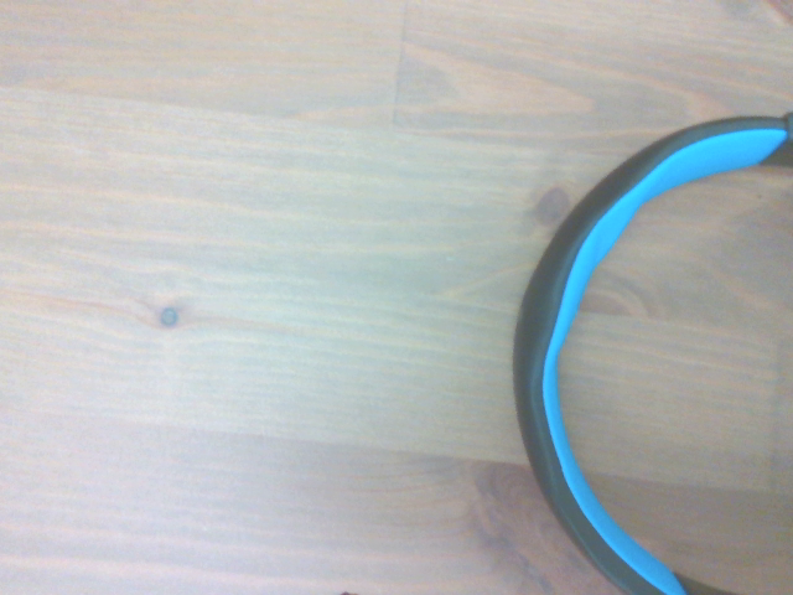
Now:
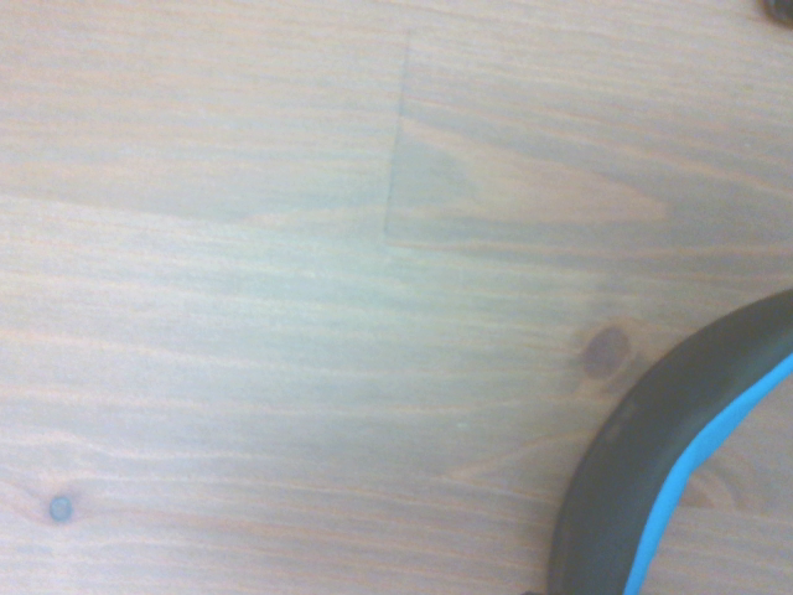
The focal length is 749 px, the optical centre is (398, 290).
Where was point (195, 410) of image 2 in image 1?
[262, 249]
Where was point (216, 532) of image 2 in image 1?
[278, 332]
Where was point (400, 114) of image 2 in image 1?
[403, 41]
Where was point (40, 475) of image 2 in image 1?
[155, 293]
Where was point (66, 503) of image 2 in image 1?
[173, 313]
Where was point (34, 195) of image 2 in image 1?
[149, 100]
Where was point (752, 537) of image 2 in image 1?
[660, 336]
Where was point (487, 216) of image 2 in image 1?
[466, 111]
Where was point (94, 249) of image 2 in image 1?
[191, 138]
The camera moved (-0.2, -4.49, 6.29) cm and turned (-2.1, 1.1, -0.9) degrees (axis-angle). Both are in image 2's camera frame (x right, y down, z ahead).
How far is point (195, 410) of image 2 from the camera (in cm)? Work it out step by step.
In image 1: (262, 249)
Lens distortion: small
Without the rotation = (262, 249) rotated by (2.1, -1.1, 0.9) degrees = (248, 219)
Shift in y = 219 - 410 = -191 px
Pixels from centre = 219 - 290 = -71 px
Depth = (focal length × move down - pixels from centre × move ahead) / shift = (749 × (-4.49) - (-71) × 6.29) / (-191) = (-3363.01 - (-446.59)) / (-191) = -2916.42 / (-191) = 15.3 cm
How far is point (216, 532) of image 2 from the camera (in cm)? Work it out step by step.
In image 1: (278, 332)
Lens distortion: small
Without the rotation = (278, 332) rotated by (2.1, -1.1, 0.9) degrees = (263, 303)
Shift in y = 303 - 532 = -229 px
Pixels from centre = 303 - 290 = 13 px
Depth = (focal length × move down - pixels from centre × move ahead) / shift = (749 × (-4.49) - 13 × 6.29) / (-229) = (-3363.01 - 81.77) / (-229) = -3444.78 / (-229) = 15.0 cm
